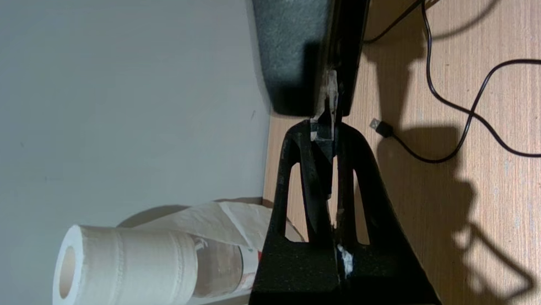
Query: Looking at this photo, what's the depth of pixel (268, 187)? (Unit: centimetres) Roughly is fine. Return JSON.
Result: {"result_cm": 57}
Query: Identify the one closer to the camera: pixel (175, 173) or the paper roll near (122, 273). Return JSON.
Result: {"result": "paper roll near (122, 273)"}
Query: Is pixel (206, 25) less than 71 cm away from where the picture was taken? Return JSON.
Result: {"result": true}
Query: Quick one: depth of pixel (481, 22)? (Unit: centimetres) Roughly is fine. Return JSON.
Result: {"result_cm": 34}
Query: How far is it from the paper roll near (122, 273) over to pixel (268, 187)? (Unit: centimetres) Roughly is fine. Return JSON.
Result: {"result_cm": 29}
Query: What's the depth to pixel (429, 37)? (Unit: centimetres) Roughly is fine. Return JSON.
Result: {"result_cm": 38}
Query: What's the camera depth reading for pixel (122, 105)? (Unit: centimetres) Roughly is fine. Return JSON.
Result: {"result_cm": 44}
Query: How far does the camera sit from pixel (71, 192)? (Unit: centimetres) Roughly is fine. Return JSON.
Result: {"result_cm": 40}
